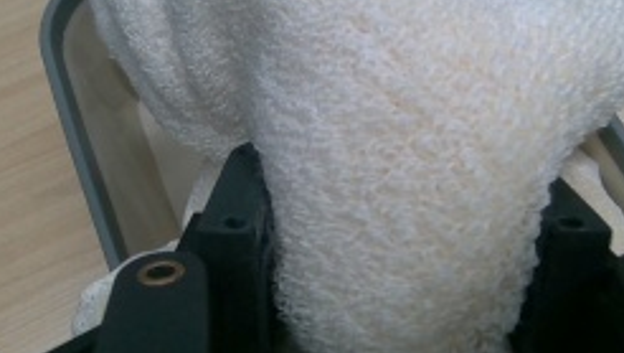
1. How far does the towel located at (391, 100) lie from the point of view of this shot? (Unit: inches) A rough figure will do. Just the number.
3
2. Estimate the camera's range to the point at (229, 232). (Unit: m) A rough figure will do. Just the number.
0.07
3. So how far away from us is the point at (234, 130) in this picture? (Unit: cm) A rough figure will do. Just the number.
11
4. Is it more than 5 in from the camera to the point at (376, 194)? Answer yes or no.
No
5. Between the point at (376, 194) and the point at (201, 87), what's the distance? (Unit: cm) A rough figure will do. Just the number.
4
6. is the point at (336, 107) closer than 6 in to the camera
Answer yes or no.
Yes
